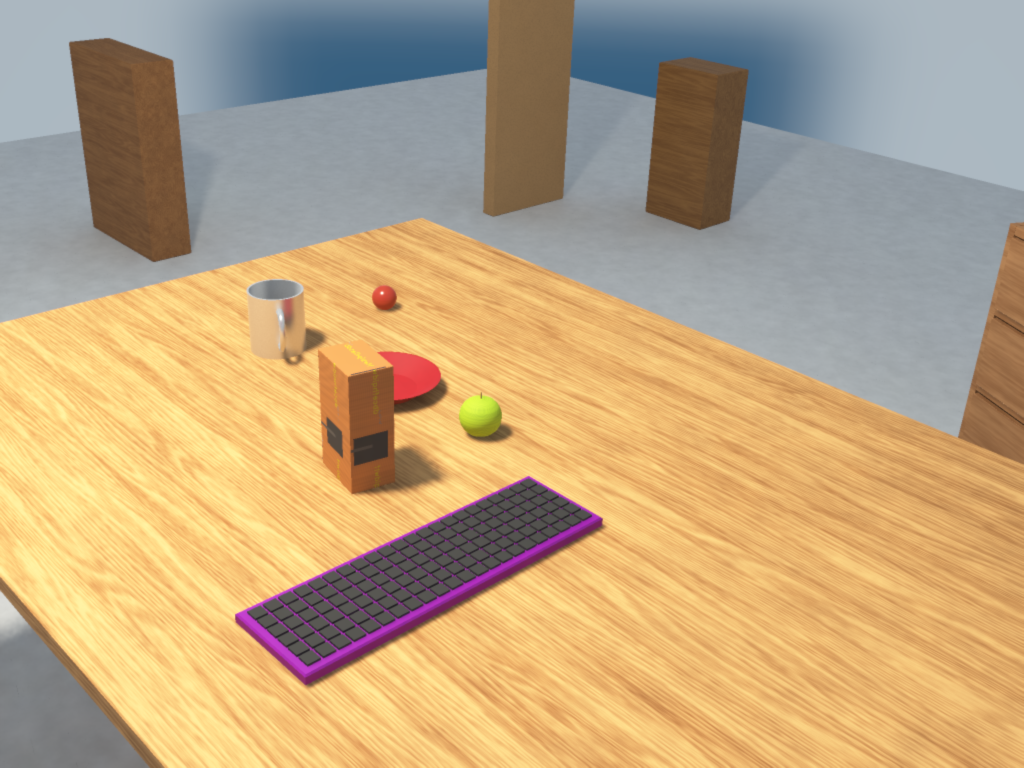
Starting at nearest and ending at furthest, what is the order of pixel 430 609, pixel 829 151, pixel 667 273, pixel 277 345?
pixel 430 609, pixel 277 345, pixel 667 273, pixel 829 151

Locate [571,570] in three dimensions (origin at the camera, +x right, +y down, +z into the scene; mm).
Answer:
(69, 215, 1318)

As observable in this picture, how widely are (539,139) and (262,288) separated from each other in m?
3.234

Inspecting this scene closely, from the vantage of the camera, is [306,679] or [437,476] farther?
[437,476]

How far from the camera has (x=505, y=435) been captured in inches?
62.80

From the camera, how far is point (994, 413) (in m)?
2.316

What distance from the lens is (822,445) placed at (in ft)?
5.258

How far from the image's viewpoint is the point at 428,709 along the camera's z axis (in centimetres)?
110.8

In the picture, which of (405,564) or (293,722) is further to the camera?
(405,564)

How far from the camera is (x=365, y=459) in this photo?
4.703 feet

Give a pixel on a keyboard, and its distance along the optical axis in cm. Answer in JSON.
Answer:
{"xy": [413, 578], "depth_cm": 127.0}

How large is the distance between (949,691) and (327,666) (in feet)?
2.064

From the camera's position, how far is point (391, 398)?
4.649 ft

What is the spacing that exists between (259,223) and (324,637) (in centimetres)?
371.1

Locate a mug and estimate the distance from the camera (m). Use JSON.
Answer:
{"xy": [276, 318], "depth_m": 1.753}

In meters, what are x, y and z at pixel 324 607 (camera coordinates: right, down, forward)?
(-0.199, 0.238, 1.214)

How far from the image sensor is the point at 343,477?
4.778 feet

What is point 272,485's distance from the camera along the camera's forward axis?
1.457 meters

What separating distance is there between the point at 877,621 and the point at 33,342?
1324 mm
